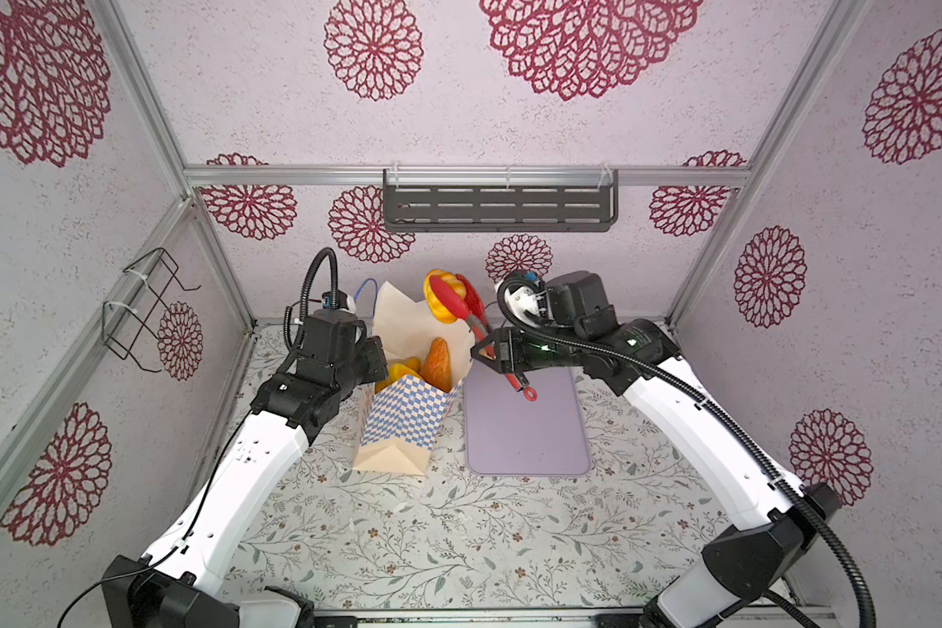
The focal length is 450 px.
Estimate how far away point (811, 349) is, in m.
0.832
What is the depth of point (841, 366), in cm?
77.0
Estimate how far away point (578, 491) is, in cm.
93.2
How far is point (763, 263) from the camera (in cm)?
95.3
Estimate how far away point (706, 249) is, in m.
1.097
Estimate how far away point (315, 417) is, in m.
0.524
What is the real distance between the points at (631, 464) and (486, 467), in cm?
31.3
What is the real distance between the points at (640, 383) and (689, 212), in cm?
75.6
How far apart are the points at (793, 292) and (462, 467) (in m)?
0.739
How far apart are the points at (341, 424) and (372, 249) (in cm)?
43.4
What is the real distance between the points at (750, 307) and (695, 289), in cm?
19.1
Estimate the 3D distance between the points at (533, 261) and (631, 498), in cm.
60.5
